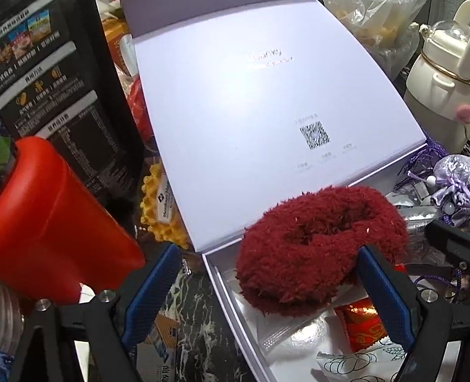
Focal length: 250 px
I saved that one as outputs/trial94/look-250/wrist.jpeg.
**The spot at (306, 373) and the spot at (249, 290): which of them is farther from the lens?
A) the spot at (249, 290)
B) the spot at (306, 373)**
B) the spot at (306, 373)

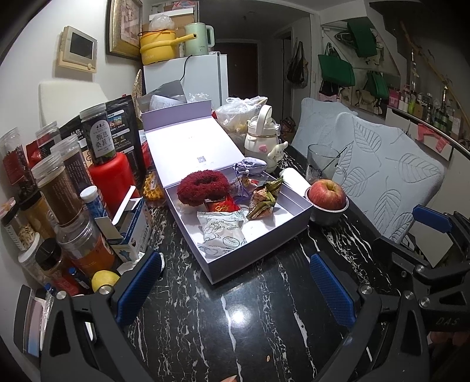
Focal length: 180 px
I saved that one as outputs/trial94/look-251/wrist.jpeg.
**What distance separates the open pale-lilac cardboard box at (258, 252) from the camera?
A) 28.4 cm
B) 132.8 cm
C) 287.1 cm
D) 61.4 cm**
A) 28.4 cm

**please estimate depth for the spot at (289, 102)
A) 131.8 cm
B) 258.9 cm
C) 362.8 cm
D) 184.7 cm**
B) 258.9 cm

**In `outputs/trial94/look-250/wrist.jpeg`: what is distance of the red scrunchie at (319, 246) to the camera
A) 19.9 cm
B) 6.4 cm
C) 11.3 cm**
C) 11.3 cm

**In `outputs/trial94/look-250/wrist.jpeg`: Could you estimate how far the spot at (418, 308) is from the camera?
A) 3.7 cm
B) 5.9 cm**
B) 5.9 cm

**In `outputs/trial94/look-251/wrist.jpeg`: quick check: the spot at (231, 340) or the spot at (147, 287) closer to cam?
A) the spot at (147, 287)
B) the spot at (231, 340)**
A) the spot at (147, 287)

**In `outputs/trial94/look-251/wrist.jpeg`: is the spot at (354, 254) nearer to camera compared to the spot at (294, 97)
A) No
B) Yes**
B) Yes

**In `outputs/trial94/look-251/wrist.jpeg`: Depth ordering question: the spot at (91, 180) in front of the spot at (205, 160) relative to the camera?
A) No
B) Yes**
B) Yes

